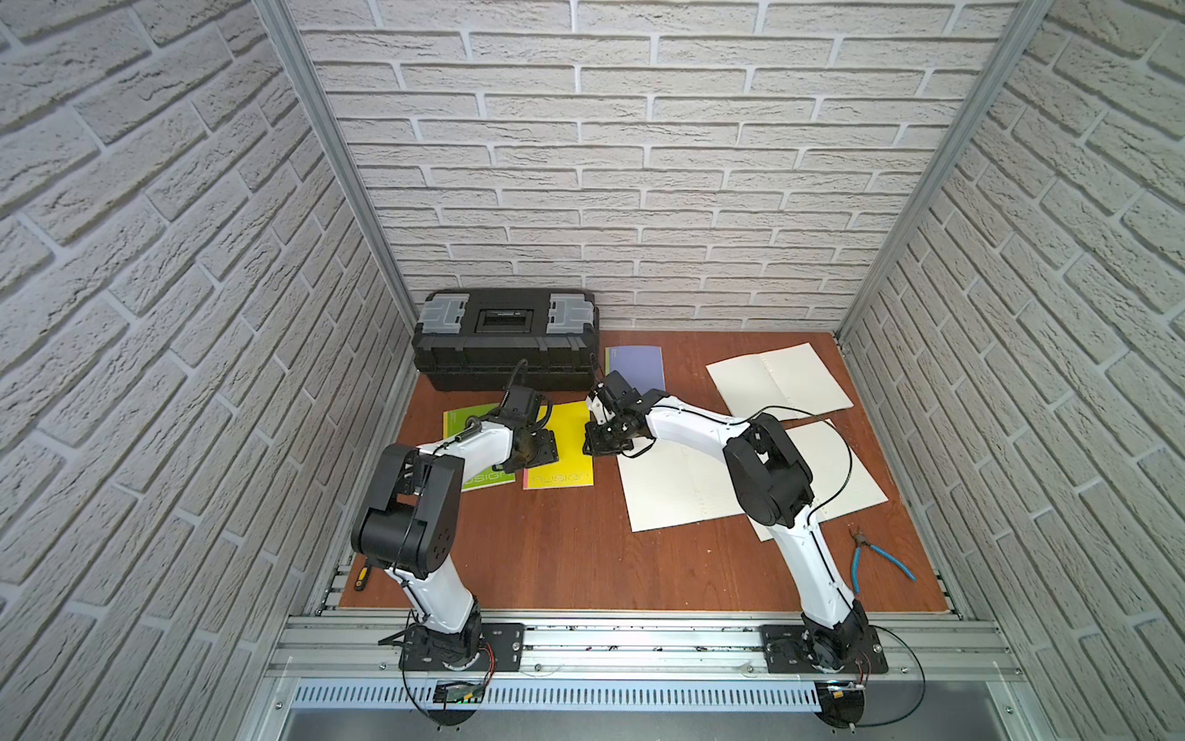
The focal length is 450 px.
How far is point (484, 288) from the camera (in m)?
1.15
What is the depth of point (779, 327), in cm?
126.9
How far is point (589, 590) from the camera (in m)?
0.82
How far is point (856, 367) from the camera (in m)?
1.23
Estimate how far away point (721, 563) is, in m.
0.85
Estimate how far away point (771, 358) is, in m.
1.18
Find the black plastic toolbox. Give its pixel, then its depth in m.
(471, 339), 0.971 m
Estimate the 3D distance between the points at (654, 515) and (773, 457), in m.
0.34
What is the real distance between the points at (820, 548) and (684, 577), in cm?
29.7
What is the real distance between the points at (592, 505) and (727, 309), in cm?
65.0
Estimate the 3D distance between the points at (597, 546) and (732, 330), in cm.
71.1
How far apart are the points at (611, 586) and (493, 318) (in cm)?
61.3
